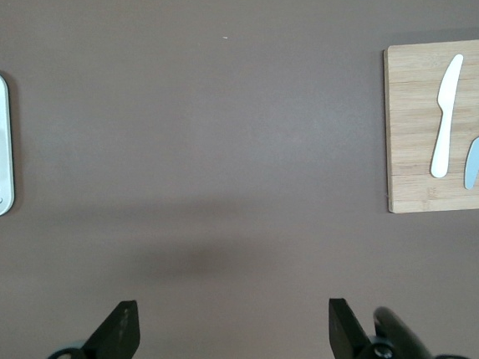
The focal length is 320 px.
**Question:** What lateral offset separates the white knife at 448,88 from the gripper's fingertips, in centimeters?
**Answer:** It's 28.7 centimeters to the right.

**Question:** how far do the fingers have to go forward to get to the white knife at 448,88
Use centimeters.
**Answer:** 30.5 centimeters.

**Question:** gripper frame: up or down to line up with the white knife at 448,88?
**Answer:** Go up.

